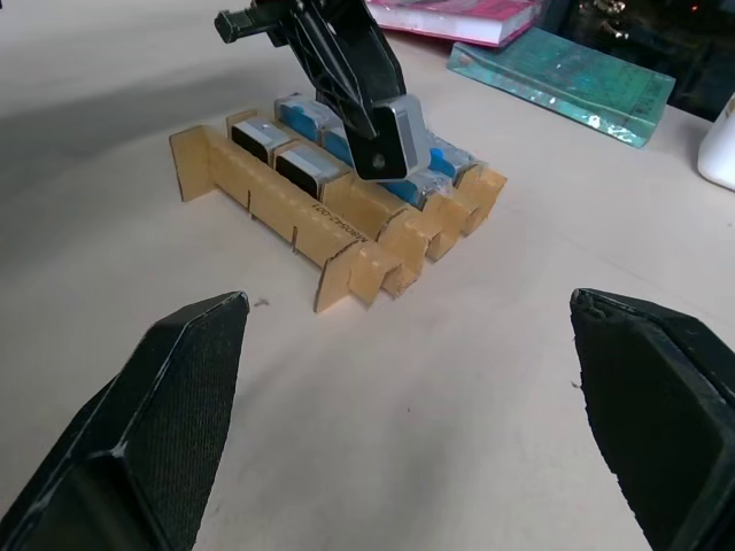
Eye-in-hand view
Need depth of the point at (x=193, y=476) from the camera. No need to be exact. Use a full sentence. The distance from the camera to the point at (x=193, y=476) is 72 millimetres.
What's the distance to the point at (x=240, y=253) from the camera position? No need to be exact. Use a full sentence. The distance between the lens and the point at (x=240, y=253) is 297 millimetres.
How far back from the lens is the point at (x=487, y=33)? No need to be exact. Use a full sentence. The distance from the camera to the point at (x=487, y=33) is 533 millimetres.
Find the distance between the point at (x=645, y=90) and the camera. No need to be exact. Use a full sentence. The z-distance from the camera to the point at (x=645, y=90) is 554 millimetres.
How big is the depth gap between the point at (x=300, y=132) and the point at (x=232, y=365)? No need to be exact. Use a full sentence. Behind the point at (x=232, y=365), at a greater camera distance, sits the point at (x=300, y=132), by 248 millimetres.
